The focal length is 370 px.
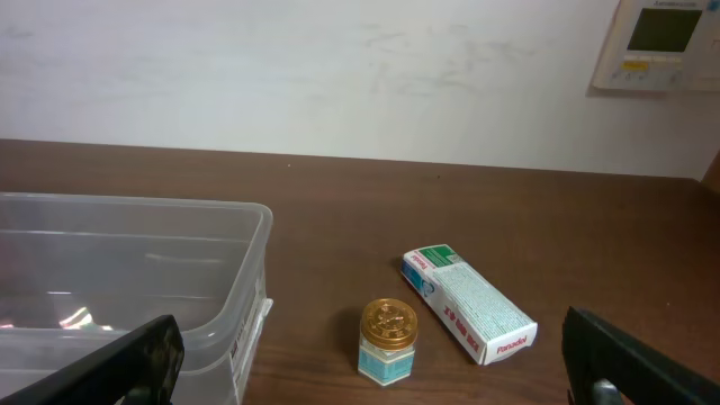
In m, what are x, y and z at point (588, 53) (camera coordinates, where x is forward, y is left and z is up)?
(0.526, -0.338, 0.216)

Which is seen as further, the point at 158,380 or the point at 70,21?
the point at 70,21

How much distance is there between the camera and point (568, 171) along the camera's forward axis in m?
0.623

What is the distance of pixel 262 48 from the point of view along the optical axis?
1.781 ft

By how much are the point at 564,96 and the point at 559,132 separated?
0.193 feet

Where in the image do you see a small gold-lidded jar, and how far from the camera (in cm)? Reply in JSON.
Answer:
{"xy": [388, 339], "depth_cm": 24.0}

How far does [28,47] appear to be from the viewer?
55.7 centimetres

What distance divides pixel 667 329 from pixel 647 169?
0.398m

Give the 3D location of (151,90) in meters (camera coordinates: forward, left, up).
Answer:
(0.582, 0.330, 0.178)

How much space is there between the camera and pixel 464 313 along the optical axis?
0.288m

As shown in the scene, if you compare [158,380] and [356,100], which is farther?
[356,100]

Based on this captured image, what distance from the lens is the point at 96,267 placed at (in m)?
0.311

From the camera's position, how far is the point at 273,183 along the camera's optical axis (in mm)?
532

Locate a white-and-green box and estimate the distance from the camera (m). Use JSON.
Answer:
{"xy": [467, 304], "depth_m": 0.295}

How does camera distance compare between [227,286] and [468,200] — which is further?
[468,200]

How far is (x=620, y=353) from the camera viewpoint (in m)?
0.069

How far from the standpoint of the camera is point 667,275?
15.48 inches

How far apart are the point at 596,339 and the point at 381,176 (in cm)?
50.2

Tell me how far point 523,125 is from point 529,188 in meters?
0.105
